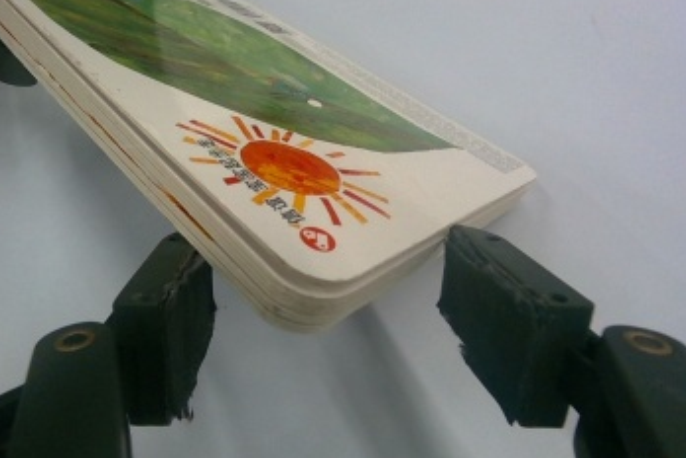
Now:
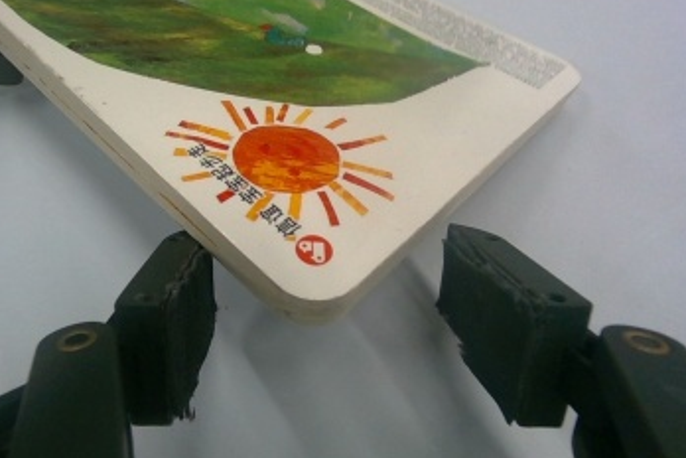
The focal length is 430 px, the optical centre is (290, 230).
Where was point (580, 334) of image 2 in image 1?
on the gripper
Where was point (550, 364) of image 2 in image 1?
on the gripper
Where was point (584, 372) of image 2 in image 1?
on the gripper
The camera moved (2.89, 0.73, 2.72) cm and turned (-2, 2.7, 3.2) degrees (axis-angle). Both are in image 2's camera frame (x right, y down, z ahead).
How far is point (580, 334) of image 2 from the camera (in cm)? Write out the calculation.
In image 1: it moves with the camera, so can't triangulate
Depth ≈ 6.5 cm
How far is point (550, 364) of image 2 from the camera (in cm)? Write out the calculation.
In image 1: it moves with the camera, so can't triangulate
Depth ≈ 6.6 cm
